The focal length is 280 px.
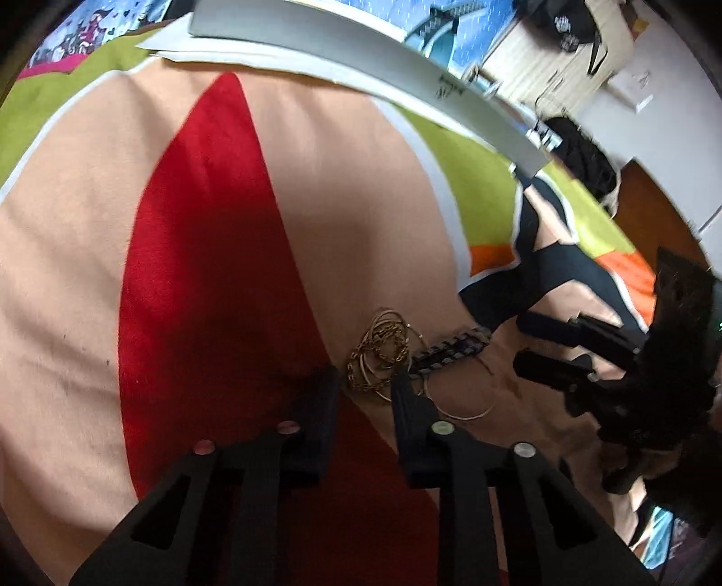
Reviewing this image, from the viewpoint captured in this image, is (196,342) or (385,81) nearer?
(196,342)

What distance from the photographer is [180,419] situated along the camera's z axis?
76 millimetres

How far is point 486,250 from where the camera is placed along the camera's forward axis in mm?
181

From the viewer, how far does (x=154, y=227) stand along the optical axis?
7.8 centimetres

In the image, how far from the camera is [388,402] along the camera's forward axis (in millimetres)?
130

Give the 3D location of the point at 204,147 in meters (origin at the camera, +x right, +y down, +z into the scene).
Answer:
(-0.068, -0.068, 0.091)

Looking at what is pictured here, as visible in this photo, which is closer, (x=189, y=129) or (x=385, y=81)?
(x=189, y=129)

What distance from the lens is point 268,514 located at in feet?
0.15

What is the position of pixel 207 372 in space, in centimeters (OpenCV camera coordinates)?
(-5.6, 2.5, 8.8)

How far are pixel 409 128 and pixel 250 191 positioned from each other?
0.11m

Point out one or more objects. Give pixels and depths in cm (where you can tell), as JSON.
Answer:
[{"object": "colourful bedspread", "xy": [339, 203], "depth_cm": 13.3}, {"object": "dark braided bracelet", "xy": [451, 350]}]

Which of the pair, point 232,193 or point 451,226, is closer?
point 232,193

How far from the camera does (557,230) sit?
26.8 centimetres

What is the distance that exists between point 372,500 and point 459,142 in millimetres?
235

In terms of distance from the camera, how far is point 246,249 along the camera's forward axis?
0.342 feet

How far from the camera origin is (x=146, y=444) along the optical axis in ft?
0.21

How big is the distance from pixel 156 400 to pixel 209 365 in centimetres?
2.5

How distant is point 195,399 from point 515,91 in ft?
4.58
